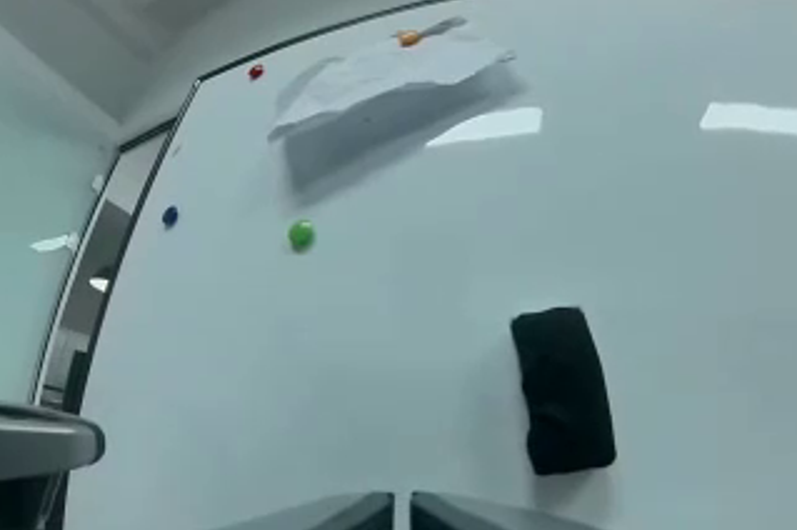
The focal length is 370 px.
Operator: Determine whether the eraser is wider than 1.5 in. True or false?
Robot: true
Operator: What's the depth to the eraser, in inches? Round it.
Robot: 9
